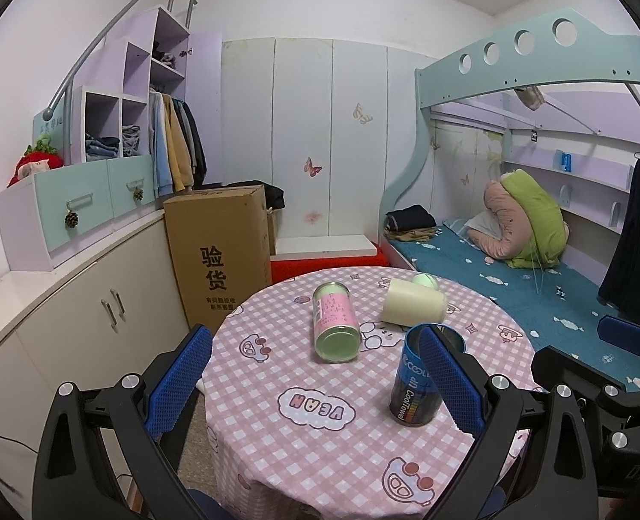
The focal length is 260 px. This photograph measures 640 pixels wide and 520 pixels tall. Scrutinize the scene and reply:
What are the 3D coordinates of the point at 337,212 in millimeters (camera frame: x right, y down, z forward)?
(122, -334, 1823)

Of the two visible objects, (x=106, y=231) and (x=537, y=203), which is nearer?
(x=106, y=231)

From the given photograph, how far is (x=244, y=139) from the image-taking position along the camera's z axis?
1.56m

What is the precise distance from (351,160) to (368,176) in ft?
0.55

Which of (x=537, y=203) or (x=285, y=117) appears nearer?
(x=537, y=203)

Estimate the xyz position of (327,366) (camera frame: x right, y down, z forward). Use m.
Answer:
(0.010, 0.152, 0.355)

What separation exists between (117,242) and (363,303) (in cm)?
81.4

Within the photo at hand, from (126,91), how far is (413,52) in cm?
188.7

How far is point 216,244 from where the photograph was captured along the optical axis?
1.09 meters

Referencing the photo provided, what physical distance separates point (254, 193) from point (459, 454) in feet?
3.58

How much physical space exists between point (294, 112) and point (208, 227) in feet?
3.28

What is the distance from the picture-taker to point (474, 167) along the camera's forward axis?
69.06 inches

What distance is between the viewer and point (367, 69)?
1441 mm

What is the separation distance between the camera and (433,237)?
1697mm

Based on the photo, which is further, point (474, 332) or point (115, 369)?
point (115, 369)

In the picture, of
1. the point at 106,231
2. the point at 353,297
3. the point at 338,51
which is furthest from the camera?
the point at 338,51

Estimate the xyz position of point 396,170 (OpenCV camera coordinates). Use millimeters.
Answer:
(546, -634, 1740)

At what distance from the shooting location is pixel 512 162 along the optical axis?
160.5 cm

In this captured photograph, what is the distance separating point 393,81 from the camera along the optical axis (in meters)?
1.48

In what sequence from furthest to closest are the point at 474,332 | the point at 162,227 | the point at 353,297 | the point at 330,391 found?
the point at 162,227 → the point at 353,297 → the point at 474,332 → the point at 330,391

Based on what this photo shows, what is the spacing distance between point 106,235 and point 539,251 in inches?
83.25

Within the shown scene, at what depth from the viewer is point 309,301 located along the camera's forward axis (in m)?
0.52

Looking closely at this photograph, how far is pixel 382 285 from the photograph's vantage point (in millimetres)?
574
